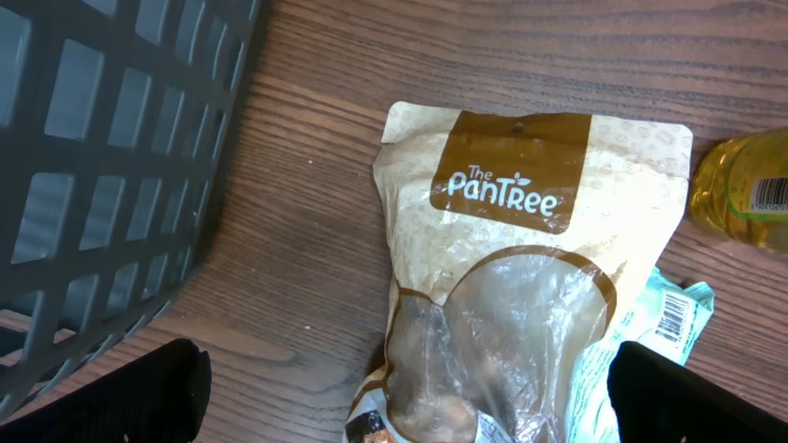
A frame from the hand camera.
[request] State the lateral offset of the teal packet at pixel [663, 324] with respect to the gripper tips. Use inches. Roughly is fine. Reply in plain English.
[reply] Close to 6 inches right.
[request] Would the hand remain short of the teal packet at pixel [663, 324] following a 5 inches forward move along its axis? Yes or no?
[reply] No
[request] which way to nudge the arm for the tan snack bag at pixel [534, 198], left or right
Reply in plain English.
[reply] Right, no doubt.
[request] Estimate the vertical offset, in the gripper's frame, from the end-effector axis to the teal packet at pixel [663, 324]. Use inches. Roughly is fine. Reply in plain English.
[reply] The gripper should go 3 inches down.
